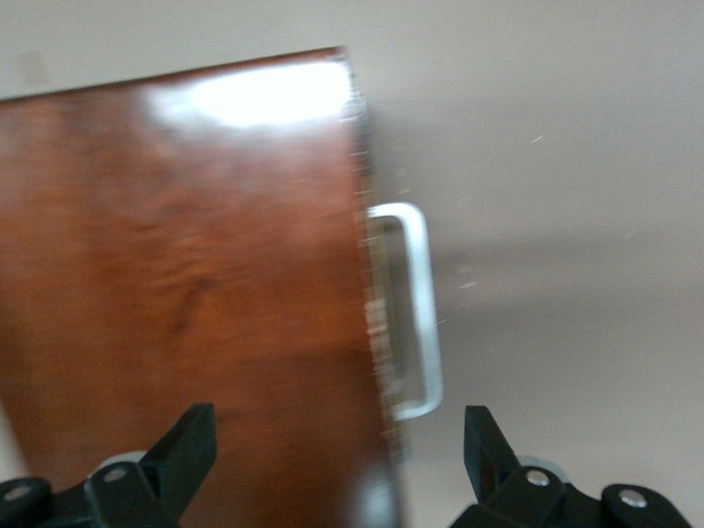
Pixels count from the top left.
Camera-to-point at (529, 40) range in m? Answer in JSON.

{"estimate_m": 0.404}

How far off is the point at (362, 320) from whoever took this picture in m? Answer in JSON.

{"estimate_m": 0.257}

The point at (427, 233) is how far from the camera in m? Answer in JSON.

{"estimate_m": 0.452}

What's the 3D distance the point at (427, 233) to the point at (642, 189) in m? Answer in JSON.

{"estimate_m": 0.224}

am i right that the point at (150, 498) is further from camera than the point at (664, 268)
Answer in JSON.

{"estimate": false}

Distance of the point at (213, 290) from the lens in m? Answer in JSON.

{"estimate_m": 0.255}

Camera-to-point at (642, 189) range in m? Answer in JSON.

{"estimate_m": 0.434}

